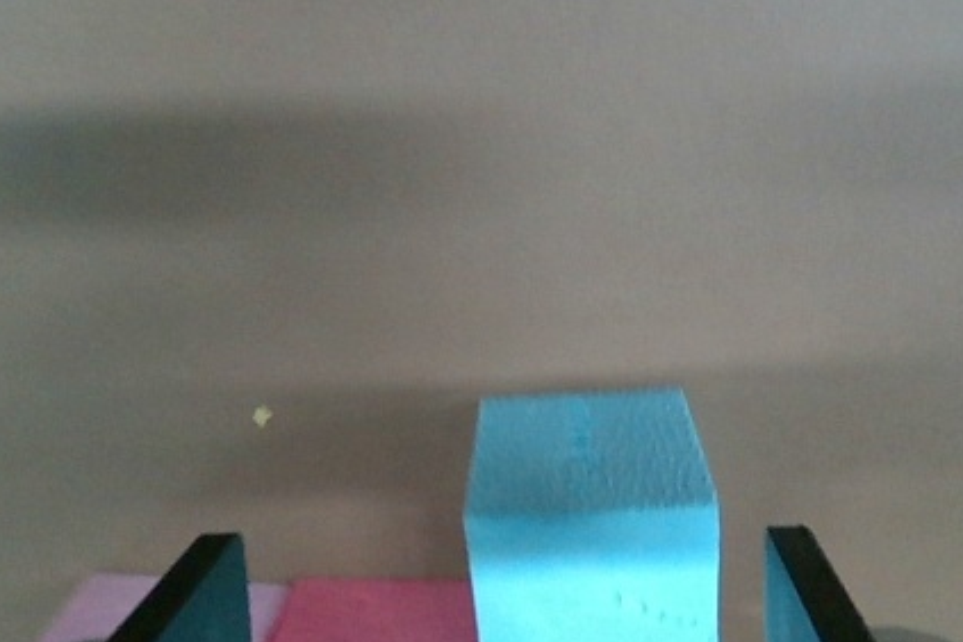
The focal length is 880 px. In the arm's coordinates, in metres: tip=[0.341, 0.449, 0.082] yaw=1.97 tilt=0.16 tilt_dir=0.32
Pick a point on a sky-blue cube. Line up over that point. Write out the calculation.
Sky-blue cube: pixel (586, 549)
Spot straight below the gripper: (528, 355)
Gap right in the image ≈ 0.015 m
Gap up in the image ≈ -0.017 m
Image right, in the arm's axes = (cos(yaw), sin(yaw)) = (cos(1.97), sin(1.97)) = (-0.389, 0.921)
Image up, in the arm's axes = (-sin(yaw), cos(yaw)) = (-0.921, -0.389)
Move = gap right × image right + gap up × image up = 0.015 × (-0.389, 0.921) + (-0.017) × (-0.921, -0.389) = (0.010, 0.020) m
Goal = tip + move = (0.341, 0.449) + (0.010, 0.020) = (0.351, 0.469) m
Distance to move = √(0.010² + 0.020²) = 0.022 m
Lined up to begin with (within 0.02 m)? 0.022 ≥ 0.02, so no
